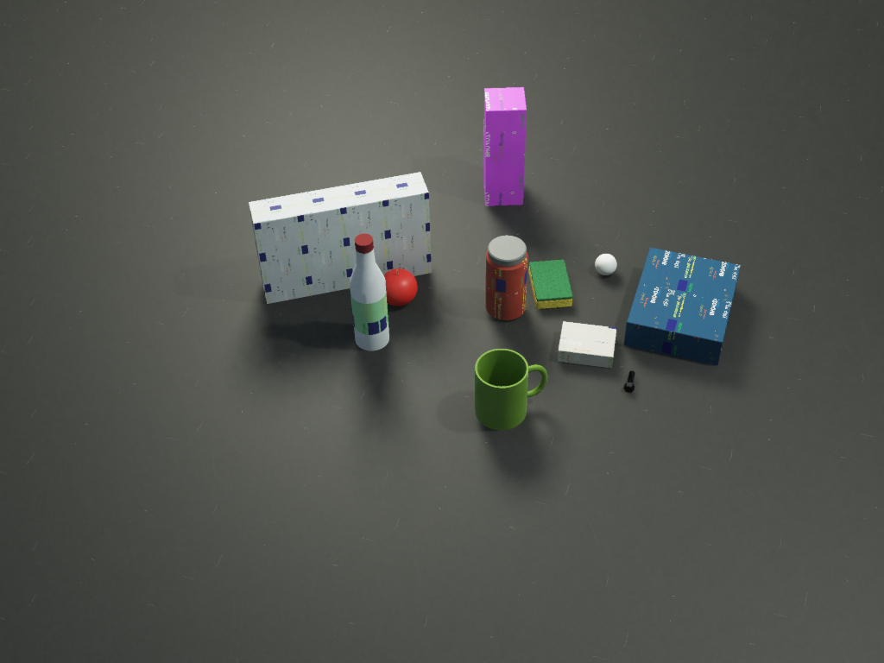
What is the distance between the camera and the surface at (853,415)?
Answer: Its depth is about 6.6 feet.
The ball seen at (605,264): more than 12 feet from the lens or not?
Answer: no
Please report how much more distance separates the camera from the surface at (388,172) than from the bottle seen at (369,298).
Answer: The surface at (388,172) sits 1.4 feet further back.
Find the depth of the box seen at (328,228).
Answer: It's about 7.0 feet away.
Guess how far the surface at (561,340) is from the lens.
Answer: Somewhere near 6.9 feet.
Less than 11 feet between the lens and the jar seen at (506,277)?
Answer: yes
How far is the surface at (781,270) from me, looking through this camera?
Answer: Somewhere near 7.4 feet.
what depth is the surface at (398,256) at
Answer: Looks like 7.3 feet.
